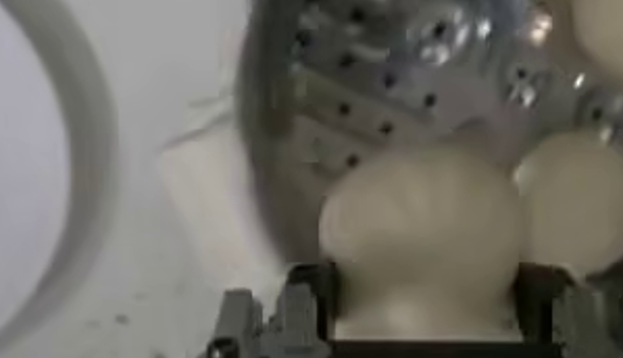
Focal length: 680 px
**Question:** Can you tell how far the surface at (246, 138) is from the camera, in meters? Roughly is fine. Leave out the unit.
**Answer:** 0.29

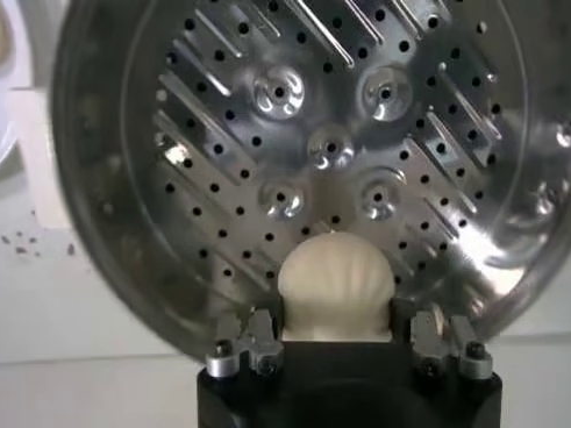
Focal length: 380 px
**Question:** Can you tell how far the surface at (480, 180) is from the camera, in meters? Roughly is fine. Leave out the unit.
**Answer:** 0.28

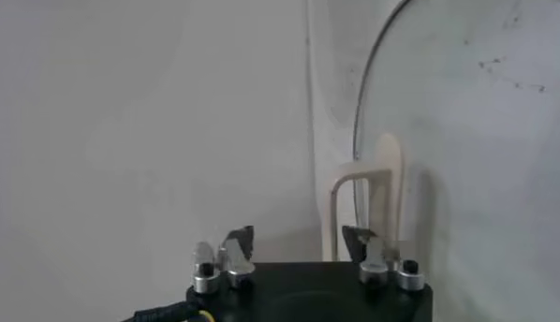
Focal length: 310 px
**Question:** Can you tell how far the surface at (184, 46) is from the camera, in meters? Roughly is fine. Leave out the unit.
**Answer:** 0.56

